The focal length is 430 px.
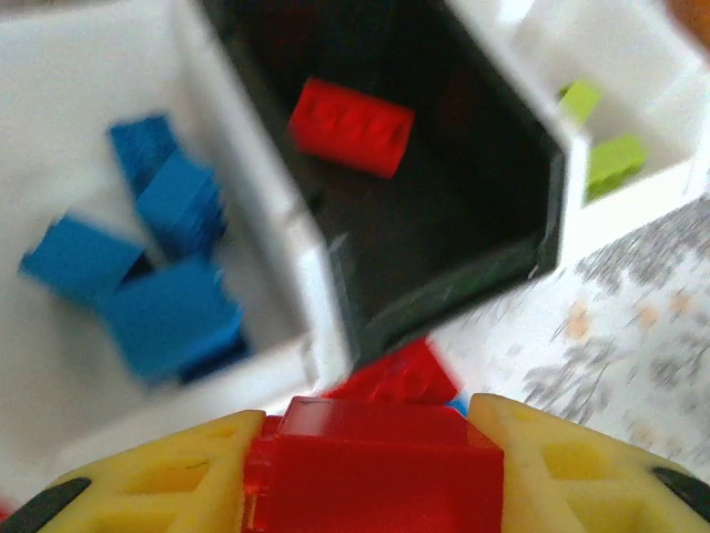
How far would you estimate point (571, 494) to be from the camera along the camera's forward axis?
0.188 feet

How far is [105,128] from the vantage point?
21.9 centimetres

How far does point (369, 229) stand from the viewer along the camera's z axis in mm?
243

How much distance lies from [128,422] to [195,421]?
0.074ft

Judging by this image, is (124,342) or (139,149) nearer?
(124,342)

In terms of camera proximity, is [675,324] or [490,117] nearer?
[490,117]

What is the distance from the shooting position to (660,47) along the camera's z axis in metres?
0.24

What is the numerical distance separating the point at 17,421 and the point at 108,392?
0.04 metres

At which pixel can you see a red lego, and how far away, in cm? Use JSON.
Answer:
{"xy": [374, 460], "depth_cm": 6.2}

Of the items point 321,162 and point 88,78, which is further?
point 321,162

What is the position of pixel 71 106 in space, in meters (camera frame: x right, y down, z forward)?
(-0.135, -0.076, 0.201)

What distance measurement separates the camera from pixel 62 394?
188 mm

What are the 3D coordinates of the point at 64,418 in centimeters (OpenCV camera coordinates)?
(-12.7, 6.5, 18.5)

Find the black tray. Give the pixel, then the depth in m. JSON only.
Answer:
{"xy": [449, 298], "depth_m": 0.197}

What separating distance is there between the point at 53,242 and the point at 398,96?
0.20 meters

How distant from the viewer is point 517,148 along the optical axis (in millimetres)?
203

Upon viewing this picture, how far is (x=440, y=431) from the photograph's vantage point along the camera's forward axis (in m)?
0.07

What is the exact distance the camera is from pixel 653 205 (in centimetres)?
24.6
